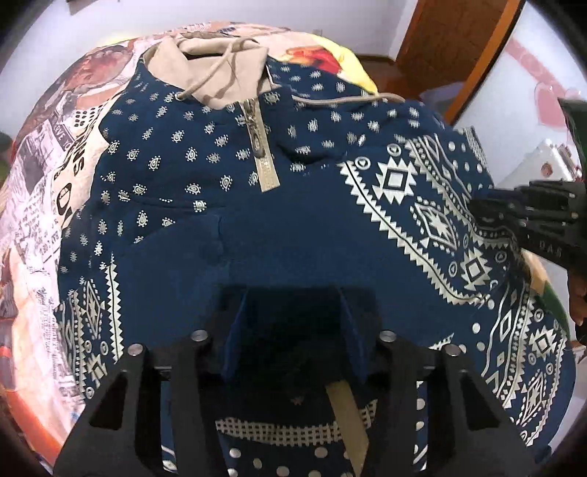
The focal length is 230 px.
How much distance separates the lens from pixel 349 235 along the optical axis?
0.148m

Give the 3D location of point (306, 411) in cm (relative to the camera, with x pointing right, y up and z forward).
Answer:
(0.7, -11.0, 10.9)

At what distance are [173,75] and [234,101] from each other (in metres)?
0.078

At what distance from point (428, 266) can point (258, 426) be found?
0.523 feet

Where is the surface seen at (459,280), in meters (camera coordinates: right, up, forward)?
(0.128, -0.035, 0.137)

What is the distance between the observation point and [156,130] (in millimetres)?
142

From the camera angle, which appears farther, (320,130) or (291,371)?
(320,130)

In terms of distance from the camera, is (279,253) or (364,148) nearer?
(279,253)

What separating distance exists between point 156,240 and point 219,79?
0.164 meters

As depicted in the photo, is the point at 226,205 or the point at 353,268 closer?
the point at 353,268

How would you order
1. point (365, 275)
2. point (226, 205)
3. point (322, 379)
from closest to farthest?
point (322, 379), point (365, 275), point (226, 205)

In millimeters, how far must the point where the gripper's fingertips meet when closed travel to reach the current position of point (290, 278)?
10

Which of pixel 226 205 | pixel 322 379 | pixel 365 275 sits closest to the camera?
pixel 322 379

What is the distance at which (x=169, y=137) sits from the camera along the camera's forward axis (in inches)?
5.77

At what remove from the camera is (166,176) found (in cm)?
14.7

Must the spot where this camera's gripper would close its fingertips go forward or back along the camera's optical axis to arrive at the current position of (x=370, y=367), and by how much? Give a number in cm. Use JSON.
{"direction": "back", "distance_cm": 7.0}

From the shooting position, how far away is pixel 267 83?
17.5 cm

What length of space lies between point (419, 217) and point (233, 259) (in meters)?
0.133

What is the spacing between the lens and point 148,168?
139mm

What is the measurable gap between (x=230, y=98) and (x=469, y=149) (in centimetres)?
23.7

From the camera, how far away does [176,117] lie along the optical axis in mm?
150

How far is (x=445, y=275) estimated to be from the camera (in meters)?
0.137

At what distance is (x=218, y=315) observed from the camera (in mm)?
91

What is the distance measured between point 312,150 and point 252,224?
0.249 ft

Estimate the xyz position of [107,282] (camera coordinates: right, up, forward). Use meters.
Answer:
(-0.153, -0.038, 0.133)

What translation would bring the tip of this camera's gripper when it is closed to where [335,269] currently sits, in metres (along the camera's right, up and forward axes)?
(0.026, 0.014, 0.008)

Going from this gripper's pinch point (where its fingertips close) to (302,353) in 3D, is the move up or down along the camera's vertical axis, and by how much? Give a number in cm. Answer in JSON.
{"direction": "down", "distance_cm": 3.6}
